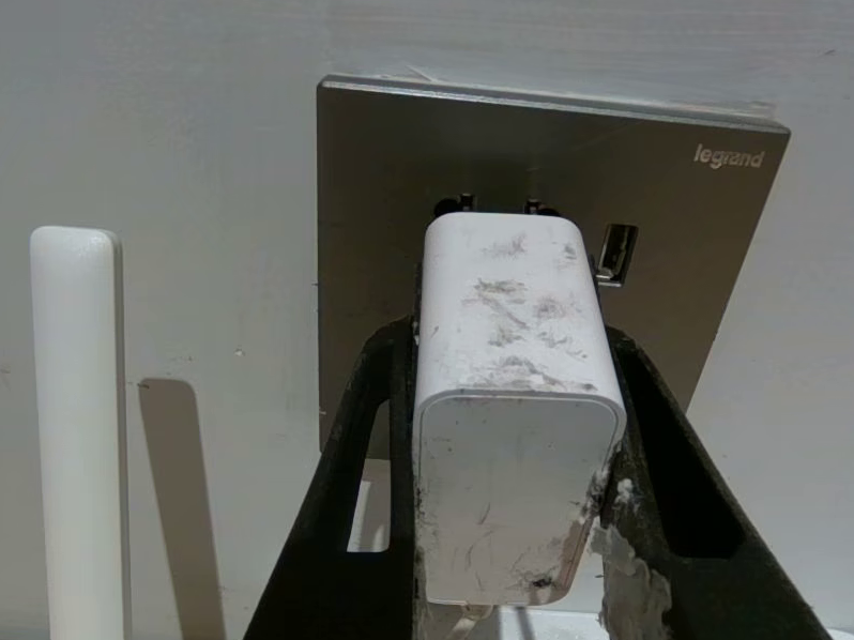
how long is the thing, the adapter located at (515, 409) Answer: ~7.0 centimetres.
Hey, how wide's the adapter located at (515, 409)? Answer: ~3.1 centimetres.
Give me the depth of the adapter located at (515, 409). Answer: ~10.2 centimetres.
